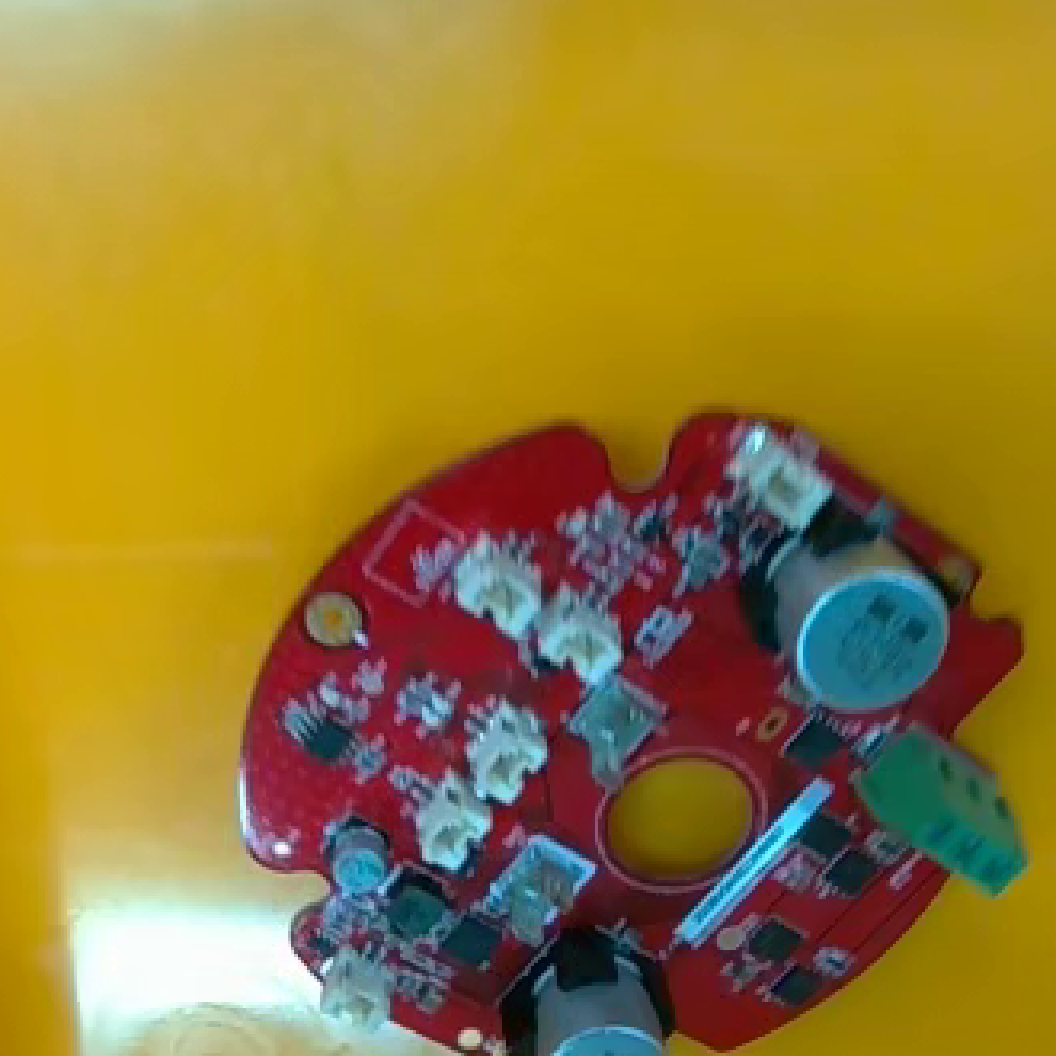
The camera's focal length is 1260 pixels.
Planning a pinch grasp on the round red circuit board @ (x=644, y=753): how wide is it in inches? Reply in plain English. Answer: Looks like 3.9 in.
